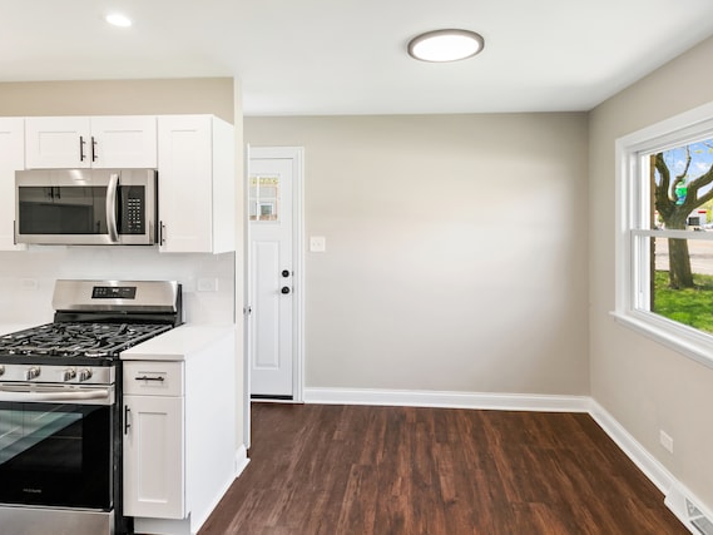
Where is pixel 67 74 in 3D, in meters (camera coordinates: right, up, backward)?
(-1.73, 1.15, -3.15)

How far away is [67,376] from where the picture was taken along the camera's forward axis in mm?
2375

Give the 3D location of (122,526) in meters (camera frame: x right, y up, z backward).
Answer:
(-1.09, -1.21, -2.45)

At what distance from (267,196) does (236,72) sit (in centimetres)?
144

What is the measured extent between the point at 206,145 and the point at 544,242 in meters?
2.71

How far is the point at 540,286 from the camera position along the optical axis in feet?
13.6

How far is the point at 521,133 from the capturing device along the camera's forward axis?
4111mm

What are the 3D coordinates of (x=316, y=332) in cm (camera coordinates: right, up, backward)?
(-34, -55, -437)

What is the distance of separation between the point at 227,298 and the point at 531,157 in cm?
262

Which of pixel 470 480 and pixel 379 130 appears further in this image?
pixel 379 130

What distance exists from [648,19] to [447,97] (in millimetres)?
1530

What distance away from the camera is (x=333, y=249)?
14.2 ft

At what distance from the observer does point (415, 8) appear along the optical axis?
219cm

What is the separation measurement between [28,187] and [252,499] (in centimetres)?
208

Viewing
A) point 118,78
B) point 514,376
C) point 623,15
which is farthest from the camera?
point 514,376

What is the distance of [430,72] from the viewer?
3.08m

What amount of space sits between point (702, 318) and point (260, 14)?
8.79 ft

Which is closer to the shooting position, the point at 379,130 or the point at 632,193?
the point at 632,193

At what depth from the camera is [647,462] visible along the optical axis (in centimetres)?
303

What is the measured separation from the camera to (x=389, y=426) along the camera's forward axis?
3.86 metres

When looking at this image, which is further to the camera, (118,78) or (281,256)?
(281,256)

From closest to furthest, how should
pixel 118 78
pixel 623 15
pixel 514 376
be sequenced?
1. pixel 623 15
2. pixel 118 78
3. pixel 514 376

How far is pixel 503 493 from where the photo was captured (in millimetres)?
2857
